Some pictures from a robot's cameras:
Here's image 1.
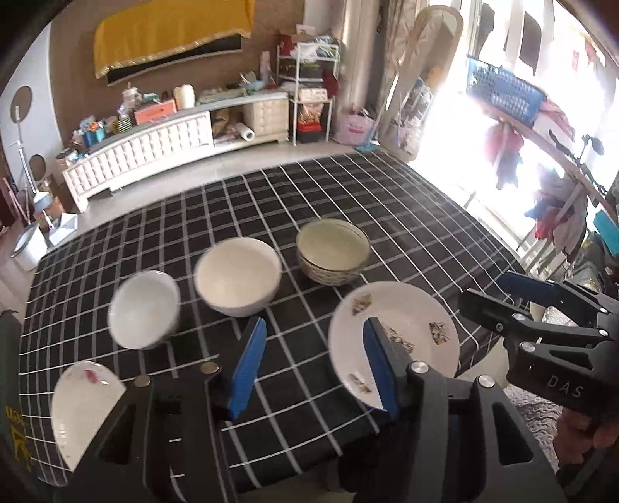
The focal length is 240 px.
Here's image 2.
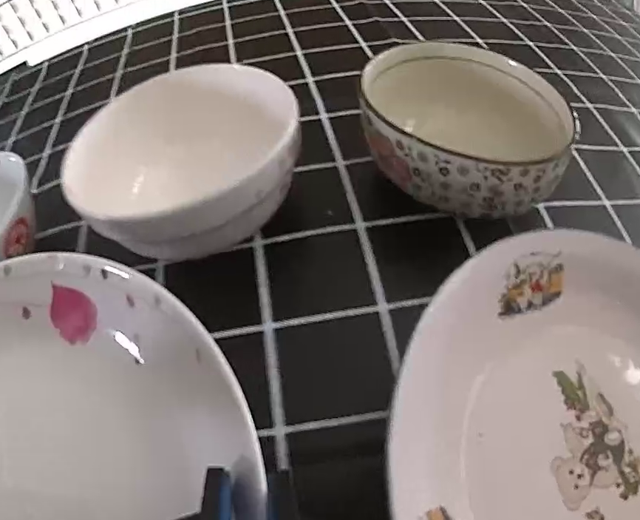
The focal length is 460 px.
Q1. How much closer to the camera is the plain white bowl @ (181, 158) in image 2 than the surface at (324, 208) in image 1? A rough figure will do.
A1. 9 in

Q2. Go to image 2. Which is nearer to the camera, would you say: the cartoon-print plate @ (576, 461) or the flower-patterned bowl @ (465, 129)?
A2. the cartoon-print plate

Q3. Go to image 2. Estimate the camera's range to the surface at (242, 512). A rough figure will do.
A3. approximately 4 in

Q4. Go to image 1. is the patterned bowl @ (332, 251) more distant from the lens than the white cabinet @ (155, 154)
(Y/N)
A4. N

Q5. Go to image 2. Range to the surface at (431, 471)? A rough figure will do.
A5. approximately 5 in

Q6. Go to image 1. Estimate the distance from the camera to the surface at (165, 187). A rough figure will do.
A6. approximately 49 in

